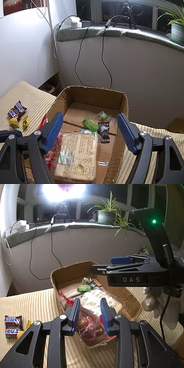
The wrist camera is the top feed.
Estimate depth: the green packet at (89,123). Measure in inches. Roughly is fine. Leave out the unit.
9
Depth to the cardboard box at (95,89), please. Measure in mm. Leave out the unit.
254
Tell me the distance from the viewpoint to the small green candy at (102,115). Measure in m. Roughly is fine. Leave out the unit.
0.24
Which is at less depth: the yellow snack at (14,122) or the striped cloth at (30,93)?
yellow snack
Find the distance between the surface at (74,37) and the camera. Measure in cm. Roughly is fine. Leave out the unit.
48
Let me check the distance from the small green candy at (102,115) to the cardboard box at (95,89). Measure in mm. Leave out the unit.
72
